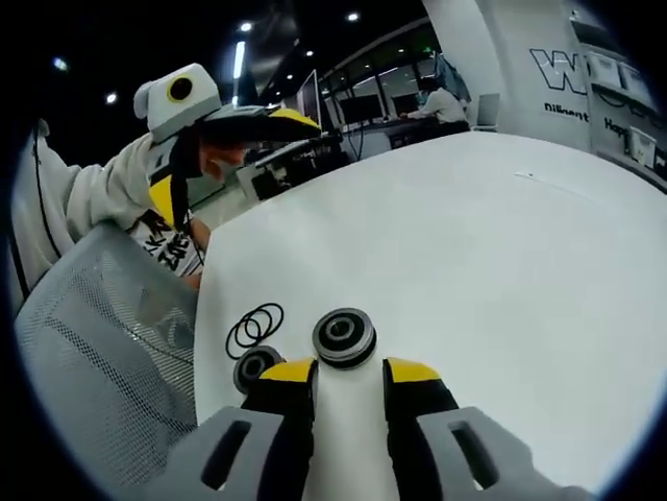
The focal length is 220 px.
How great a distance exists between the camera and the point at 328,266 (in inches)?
9.28

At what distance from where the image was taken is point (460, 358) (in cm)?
11.3

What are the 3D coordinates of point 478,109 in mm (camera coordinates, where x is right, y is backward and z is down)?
(1370, -1534, -1486)

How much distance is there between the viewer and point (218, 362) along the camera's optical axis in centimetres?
16.0

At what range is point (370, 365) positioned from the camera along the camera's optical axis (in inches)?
5.14

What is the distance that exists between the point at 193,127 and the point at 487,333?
12.01 inches

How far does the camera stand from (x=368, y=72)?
3.04 metres

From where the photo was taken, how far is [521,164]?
0.35 meters

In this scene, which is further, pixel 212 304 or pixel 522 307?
pixel 212 304

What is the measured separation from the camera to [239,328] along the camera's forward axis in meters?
0.19

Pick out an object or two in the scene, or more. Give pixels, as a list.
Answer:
- mesh chair (105, 334)

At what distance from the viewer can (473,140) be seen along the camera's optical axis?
624 millimetres

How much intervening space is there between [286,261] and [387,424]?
21.7 centimetres

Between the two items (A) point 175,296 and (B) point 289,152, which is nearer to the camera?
(A) point 175,296

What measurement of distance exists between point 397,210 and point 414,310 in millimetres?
180

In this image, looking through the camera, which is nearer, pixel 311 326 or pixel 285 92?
pixel 311 326

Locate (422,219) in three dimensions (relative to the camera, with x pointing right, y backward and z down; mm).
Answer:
(100, -261, -46)

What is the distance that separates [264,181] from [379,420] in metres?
3.93
